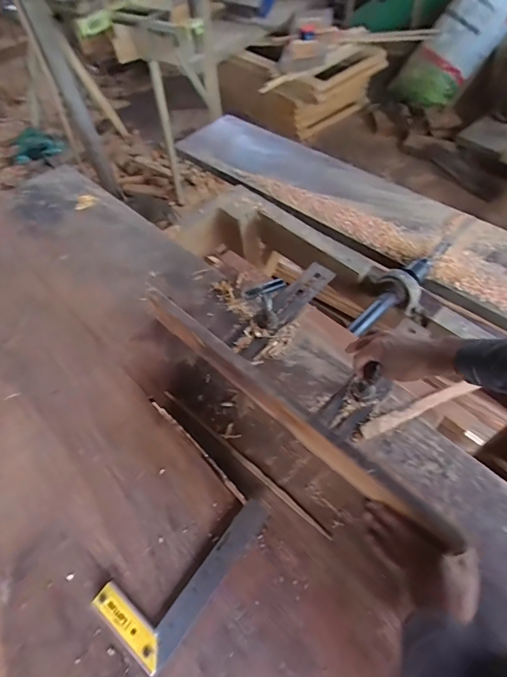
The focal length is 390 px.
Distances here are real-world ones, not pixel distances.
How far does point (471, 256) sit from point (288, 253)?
49.1 cm

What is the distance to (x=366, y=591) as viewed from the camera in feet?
1.804

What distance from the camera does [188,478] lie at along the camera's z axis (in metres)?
0.660

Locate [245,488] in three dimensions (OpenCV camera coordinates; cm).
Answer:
(-1.4, 24.9, 64.0)

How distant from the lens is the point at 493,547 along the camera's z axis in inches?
21.96

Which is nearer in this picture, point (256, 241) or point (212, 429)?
point (212, 429)

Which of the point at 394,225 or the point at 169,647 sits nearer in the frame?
the point at 169,647

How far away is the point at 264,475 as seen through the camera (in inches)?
25.66

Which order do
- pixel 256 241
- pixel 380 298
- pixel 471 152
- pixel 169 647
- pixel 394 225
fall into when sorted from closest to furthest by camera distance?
pixel 169 647 < pixel 380 298 < pixel 394 225 < pixel 256 241 < pixel 471 152

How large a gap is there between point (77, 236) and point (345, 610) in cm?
102.8

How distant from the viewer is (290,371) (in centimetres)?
76.4

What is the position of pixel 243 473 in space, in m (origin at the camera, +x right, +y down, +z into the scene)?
(-0.016, 0.229, 0.653)

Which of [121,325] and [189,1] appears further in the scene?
[189,1]

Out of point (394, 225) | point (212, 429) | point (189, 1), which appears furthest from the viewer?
point (189, 1)

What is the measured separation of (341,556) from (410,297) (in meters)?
0.602

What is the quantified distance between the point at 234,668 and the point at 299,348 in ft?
1.696

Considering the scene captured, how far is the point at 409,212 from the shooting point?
3.680 feet

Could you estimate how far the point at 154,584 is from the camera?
579 millimetres

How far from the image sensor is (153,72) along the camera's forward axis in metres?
2.070

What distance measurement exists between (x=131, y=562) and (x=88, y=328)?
1.601 ft

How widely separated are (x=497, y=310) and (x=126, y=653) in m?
0.976

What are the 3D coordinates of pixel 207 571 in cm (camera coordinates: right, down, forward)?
(-6.7, 34.4, 57.0)

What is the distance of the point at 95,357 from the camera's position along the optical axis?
2.664 ft
